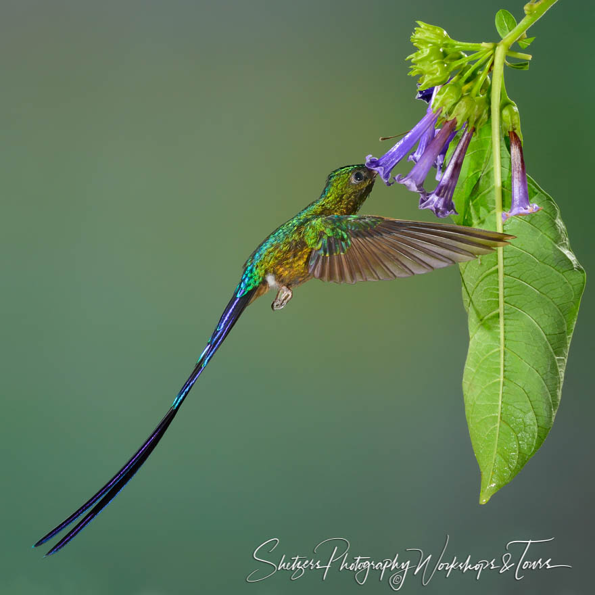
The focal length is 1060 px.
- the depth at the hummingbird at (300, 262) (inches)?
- 15.8 in
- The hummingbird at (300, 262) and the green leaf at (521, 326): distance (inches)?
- 3.4 in
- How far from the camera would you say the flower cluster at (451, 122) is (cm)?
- 36.6 cm
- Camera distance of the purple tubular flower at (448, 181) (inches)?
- 14.5 in
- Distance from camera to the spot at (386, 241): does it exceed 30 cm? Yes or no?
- yes
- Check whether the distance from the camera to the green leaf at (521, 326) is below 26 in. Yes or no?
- yes
